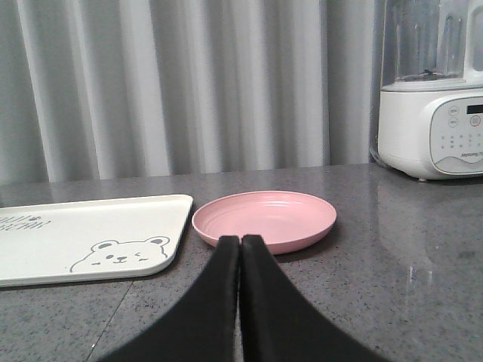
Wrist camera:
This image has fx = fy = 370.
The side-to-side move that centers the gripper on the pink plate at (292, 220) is 7.6 cm right.
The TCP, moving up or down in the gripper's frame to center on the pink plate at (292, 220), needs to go 18.9 cm down.
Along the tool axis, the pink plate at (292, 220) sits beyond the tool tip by 37.0 cm.
